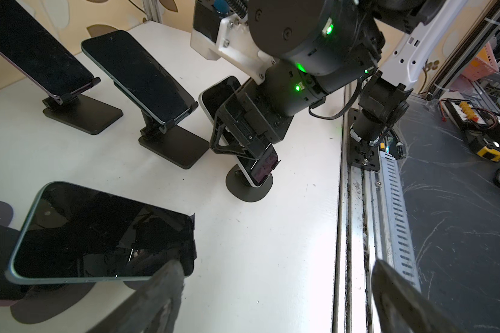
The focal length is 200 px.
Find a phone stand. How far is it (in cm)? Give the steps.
Position in the image: (240, 188)
Endpoints: (225, 178), (268, 190)
Span in the image = sqrt((268 - 225)^2 + (190 - 178)^2) = 45 px
Real span ≈ 8.1 cm
Distance from the camera = focal length * real span / span in the image = 200 * 8.1 / 45 = 36.0 cm
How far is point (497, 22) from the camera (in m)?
0.51
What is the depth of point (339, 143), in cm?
47.9
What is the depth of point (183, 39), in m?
0.66
